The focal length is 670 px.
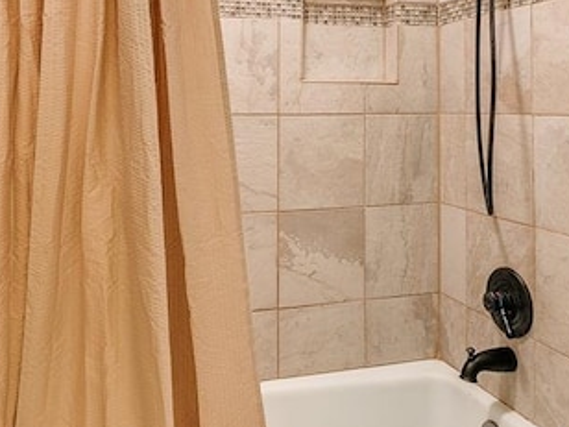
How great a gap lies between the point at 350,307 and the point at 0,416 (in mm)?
1238

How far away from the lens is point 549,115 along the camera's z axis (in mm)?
1634

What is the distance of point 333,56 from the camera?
2105mm

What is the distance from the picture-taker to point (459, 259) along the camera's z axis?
210 centimetres

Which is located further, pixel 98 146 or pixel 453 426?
pixel 453 426

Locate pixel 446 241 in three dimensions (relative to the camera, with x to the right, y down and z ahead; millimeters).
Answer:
(532, 87, 2182)

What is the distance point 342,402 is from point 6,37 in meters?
1.48

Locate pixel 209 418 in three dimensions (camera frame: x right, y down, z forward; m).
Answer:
(-0.12, 0.33, 1.15)

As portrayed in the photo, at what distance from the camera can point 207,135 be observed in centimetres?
113

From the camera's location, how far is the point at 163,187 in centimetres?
117

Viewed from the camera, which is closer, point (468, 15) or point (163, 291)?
point (163, 291)

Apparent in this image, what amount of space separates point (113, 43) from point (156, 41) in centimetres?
7

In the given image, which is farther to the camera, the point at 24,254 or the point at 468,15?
the point at 468,15

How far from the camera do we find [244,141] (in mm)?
2013

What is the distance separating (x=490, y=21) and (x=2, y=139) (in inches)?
52.3

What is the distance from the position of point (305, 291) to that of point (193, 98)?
1.11 metres

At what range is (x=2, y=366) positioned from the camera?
1113 millimetres

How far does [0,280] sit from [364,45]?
141 centimetres

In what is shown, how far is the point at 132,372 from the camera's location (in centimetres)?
114

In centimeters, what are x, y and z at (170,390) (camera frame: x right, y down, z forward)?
(-17, 27, 110)

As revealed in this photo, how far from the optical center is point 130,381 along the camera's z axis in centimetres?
113
